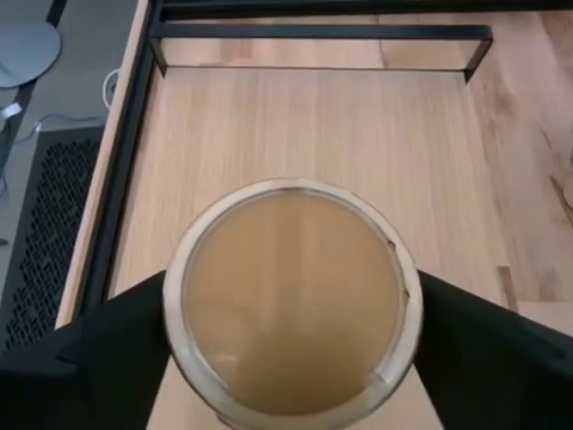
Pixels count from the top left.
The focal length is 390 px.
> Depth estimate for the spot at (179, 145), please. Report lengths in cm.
24 cm.
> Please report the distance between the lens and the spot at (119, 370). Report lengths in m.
0.07 m.
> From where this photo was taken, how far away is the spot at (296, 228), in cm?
9 cm.
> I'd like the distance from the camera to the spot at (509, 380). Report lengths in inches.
3 in.
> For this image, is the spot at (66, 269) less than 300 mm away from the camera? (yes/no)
No.
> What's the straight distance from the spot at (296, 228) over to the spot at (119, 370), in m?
0.05 m.
